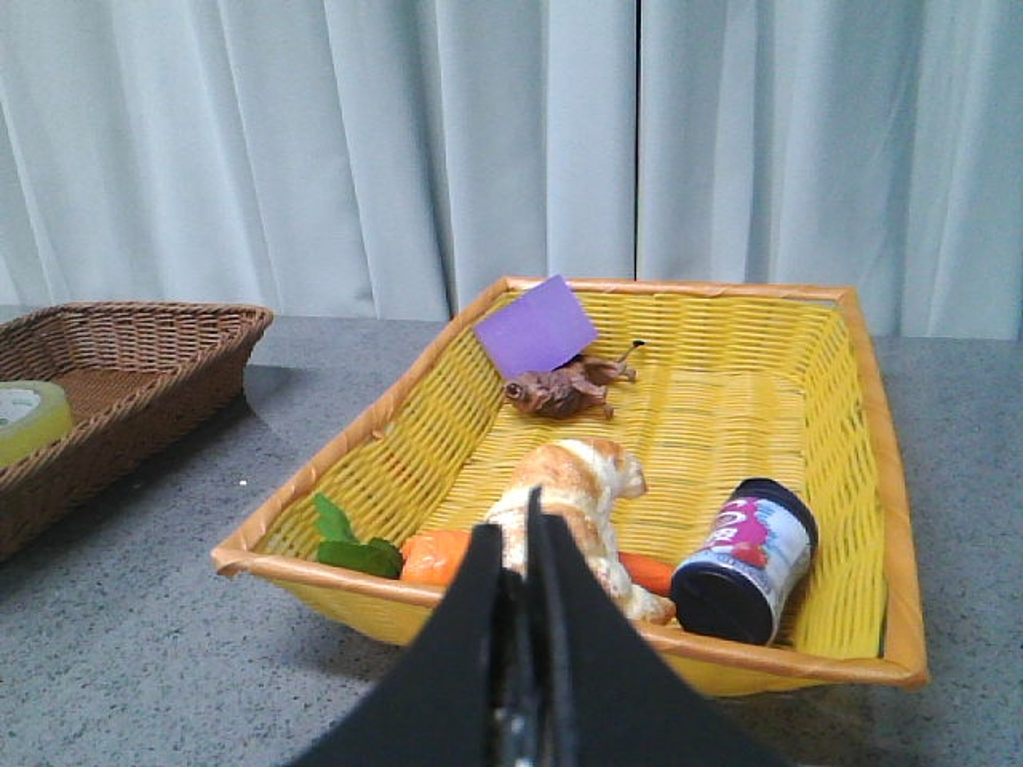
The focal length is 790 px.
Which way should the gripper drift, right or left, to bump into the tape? Left
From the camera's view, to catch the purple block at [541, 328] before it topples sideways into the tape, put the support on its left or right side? Left
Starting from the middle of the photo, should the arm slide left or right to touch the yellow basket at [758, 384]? Right
